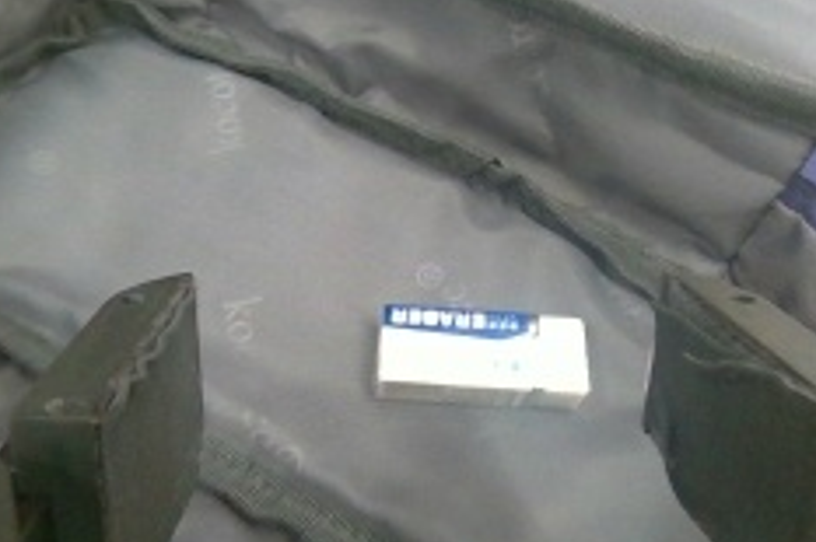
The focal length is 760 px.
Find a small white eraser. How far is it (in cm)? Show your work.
Pixel: (481, 354)
Endpoints: (375, 349), (585, 361)
Span in the image = √((585 − 375)² + (361 − 349)²) = 210 px
Physical span ≈ 4.4 cm
Distance = focal length × physical span ÷ span in the image = 760 × 4.4 ÷ 210 = 15.9 cm
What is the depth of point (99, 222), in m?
0.175
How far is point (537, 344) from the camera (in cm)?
15.9
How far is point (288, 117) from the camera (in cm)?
19.3
